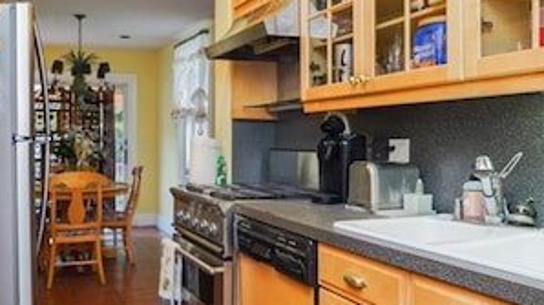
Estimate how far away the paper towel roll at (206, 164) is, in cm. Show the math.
Endpoints: (206, 135), (201, 186)
Actual size: about 33.9 cm
Size in pixels = sqrt((206 - 201)^2 + (186 - 135)^2) = 51 px
Focal length: about 540 px
Depth = focal length * actual size / size in pixels = 540 * 33.9 / 51 = 358.9 cm
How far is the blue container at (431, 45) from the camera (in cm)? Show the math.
Endpoints: (429, 20), (429, 66)
Actual size: about 15.8 cm
Size in pixels = 66 - 20 = 46 px
Depth = focal length * actual size / size in pixels = 540 * 15.8 / 46 = 185.5 cm
